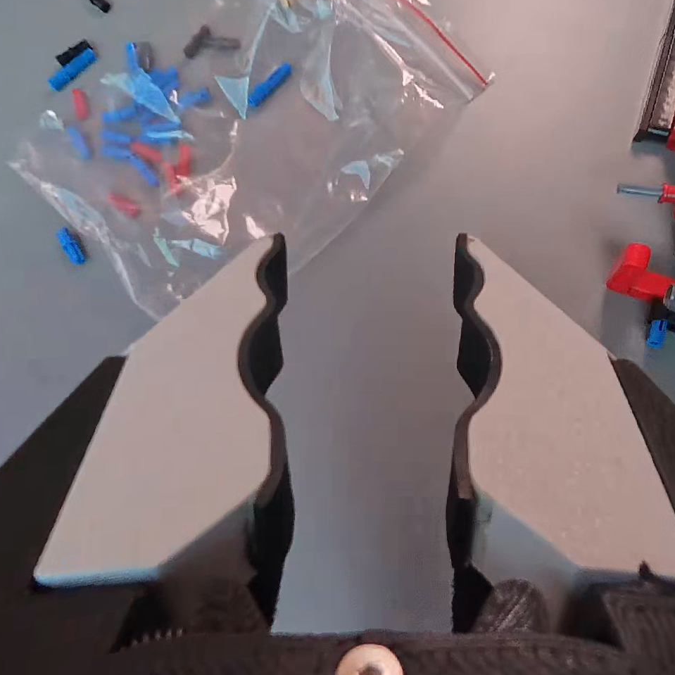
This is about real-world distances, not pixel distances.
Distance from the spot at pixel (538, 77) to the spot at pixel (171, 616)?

23.2 cm

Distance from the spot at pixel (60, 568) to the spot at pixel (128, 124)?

21.8 cm

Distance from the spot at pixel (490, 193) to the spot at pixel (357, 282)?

6.3 cm

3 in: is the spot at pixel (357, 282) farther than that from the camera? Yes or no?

yes

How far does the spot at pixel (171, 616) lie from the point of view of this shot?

6.9 cm

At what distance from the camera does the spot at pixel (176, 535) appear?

7.0 cm

